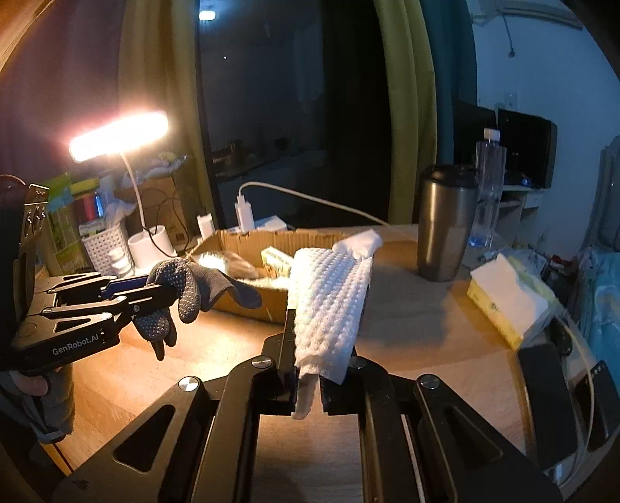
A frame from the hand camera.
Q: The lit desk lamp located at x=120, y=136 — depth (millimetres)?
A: 223 mm
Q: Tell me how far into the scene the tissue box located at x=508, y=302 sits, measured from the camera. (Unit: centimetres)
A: 20.1 cm
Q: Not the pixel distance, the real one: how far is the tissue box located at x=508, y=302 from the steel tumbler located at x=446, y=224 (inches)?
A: 5.2 in
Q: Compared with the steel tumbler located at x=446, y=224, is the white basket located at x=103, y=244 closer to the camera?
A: No
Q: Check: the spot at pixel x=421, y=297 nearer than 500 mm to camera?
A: Yes
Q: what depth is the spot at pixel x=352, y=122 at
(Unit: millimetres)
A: 806 mm
